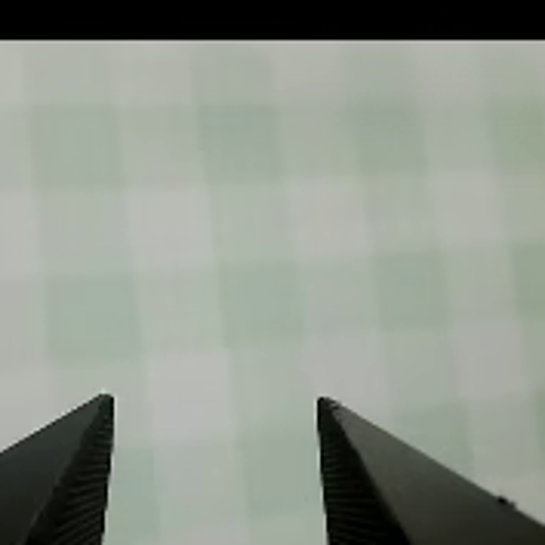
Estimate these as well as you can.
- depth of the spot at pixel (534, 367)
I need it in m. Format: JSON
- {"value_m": 0.380}
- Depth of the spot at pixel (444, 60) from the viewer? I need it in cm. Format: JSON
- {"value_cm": 39.7}
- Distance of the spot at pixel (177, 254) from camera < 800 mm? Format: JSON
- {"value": true}
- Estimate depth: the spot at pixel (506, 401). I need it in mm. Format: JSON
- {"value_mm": 372}
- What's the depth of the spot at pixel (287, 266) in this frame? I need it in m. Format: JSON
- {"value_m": 0.348}
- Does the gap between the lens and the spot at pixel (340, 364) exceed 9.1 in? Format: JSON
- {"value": true}
